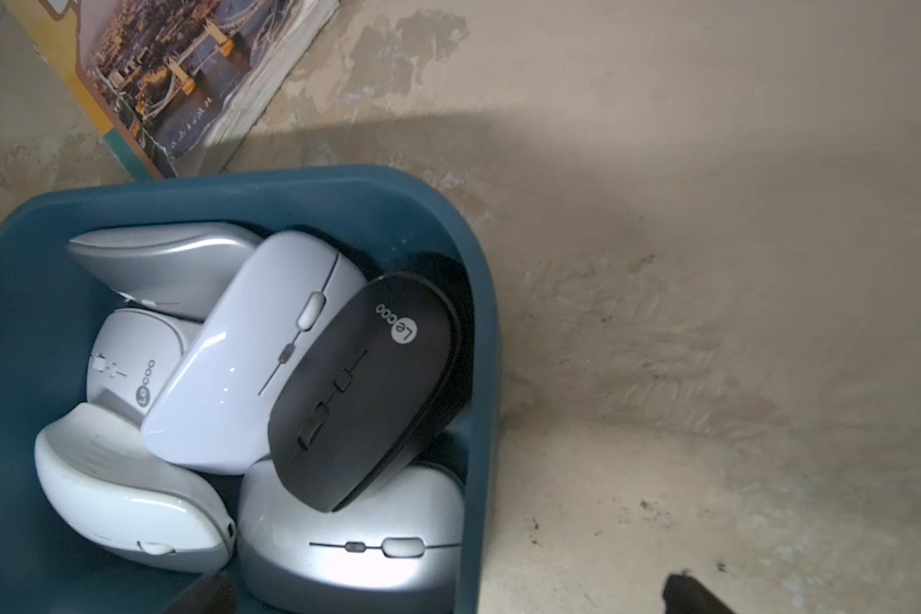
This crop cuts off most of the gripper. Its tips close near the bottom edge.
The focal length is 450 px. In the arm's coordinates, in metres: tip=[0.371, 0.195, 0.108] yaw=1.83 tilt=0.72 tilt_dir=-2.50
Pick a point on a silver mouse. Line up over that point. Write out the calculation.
Silver mouse: at (362, 562)
Going straight down, the gripper lands at: (479, 573)
Error right in the image ≈ -0.054 m
Error up in the image ≈ -0.009 m (measured parallel to the ground, though from here the point appears above the landing spot)
Image right, in the arm's axes = (cos(yaw), sin(yaw)) = (cos(1.83), sin(1.83)) = (-0.256, 0.967)
Image up, in the arm's axes = (-sin(yaw), cos(yaw)) = (-0.967, -0.256)
Move = error right × image right + error up × image up = -0.054 × (-0.256, 0.967) + (-0.009) × (-0.967, -0.256) = (0.023, -0.050) m
Goal = tip + move = (0.371, 0.195) + (0.023, -0.050) = (0.394, 0.145) m
Length of the move = √(0.023² + (-0.050)²) = 0.055 m
Lined up to begin with (within 0.02 m)? 0.055 ≥ 0.02, so no
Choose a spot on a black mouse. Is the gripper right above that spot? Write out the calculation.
Black mouse: at (376, 390)
Going straight down, the gripper lands at: (479, 573)
Error right in the image ≈ -0.042 m
Error up in the image ≈ 0.048 m
Image right, in the arm's axes = (cos(yaw), sin(yaw)) = (cos(1.83), sin(1.83)) = (-0.256, 0.967)
Image up, in the arm's axes = (-sin(yaw), cos(yaw)) = (-0.967, -0.256)
Move = error right × image right + error up × image up = -0.042 × (-0.256, 0.967) + 0.048 × (-0.967, -0.256) = (-0.036, -0.053) m
Goal = tip + move = (0.371, 0.195) + (-0.036, -0.053) = (0.335, 0.142) m
Length of the move = √((-0.036)² + (-0.053)²) = 0.064 m
Lined up (within 0.02 m)? 0.064 ≥ 0.02, so no
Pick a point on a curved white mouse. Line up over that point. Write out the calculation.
Curved white mouse: at (144, 340)
Going straight down, the gripper lands at: (479, 573)
Error right in the image ≈ -0.170 m
Error up in the image ≈ 0.075 m
Image right, in the arm's axes = (cos(yaw), sin(yaw)) = (cos(1.83), sin(1.83)) = (-0.256, 0.967)
Image up, in the arm's axes = (-sin(yaw), cos(yaw)) = (-0.967, -0.256)
Move = error right × image right + error up × image up = -0.170 × (-0.256, 0.967) + 0.075 × (-0.967, -0.256) = (-0.029, -0.184) m
Goal = tip + move = (0.371, 0.195) + (-0.029, -0.184) = (0.342, 0.011) m
Length of the move = √((-0.029)² + (-0.184)²) = 0.186 m
Lined up to begin with (within 0.02 m)? 0.186 ≥ 0.02, so no
